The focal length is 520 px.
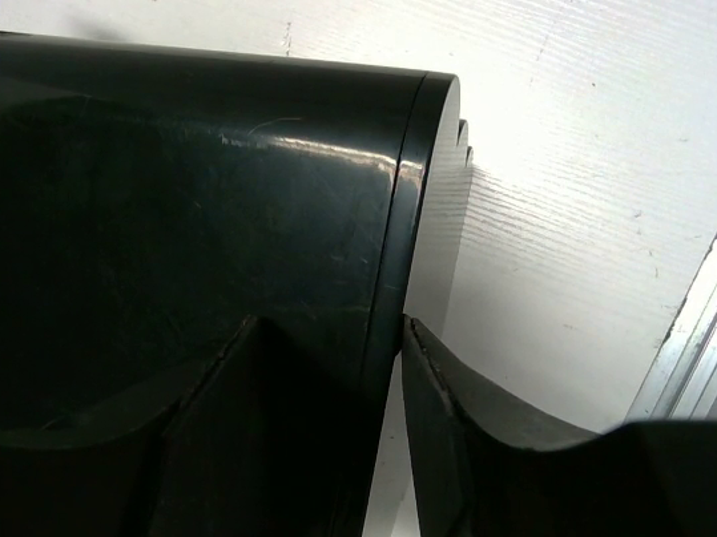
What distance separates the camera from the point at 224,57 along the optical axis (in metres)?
0.166

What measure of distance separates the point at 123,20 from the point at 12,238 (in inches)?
10.37

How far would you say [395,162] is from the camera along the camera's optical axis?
13.7 centimetres

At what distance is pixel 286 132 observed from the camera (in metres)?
0.145

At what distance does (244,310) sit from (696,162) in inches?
10.42

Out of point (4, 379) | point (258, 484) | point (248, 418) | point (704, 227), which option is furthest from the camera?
point (704, 227)

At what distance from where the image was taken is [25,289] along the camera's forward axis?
0.558ft

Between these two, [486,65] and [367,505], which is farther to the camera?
[486,65]

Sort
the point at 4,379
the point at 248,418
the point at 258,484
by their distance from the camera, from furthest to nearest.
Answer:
1. the point at 4,379
2. the point at 258,484
3. the point at 248,418

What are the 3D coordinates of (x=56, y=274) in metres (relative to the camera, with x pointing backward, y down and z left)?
(-0.166, 0.002, 0.098)

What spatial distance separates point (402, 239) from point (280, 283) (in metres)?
0.037

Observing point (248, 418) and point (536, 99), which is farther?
point (536, 99)

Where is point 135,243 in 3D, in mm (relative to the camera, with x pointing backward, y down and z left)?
(-158, -8, 68)

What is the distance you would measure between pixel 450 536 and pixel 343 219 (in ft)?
0.277

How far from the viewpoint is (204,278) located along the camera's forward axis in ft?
0.499

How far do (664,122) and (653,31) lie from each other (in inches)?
2.00

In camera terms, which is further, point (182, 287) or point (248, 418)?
point (182, 287)

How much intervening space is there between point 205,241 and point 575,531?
12.9 cm

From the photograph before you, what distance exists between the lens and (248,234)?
0.486 ft

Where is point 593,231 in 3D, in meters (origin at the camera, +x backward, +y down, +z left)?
(-0.298, -0.021, -0.135)

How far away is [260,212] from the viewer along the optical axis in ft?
0.482

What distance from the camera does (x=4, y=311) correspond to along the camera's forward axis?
17.3cm

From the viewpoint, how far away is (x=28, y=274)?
0.556ft
